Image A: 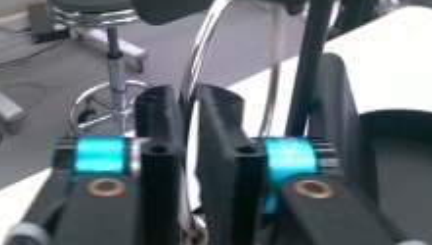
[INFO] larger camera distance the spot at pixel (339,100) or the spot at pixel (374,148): The spot at pixel (374,148).
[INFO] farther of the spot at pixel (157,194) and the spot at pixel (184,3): The spot at pixel (184,3).
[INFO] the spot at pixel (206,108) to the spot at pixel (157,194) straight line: 2.9 cm.
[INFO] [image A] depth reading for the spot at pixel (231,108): 10.2 cm.
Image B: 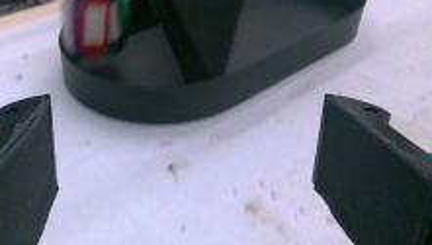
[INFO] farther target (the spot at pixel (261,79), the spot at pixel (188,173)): The spot at pixel (261,79).
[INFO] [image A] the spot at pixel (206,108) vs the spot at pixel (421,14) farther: The spot at pixel (421,14).
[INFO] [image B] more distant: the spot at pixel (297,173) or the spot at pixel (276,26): The spot at pixel (276,26).
